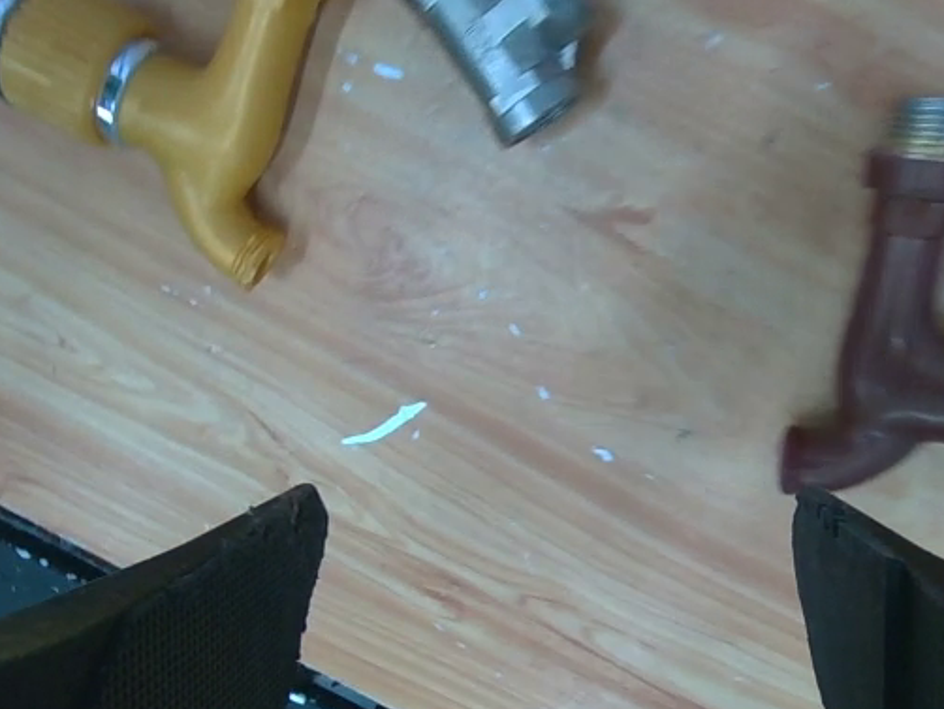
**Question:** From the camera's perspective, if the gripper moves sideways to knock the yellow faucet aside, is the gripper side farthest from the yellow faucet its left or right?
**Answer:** right

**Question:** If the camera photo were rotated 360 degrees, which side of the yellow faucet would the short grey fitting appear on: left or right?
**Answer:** right

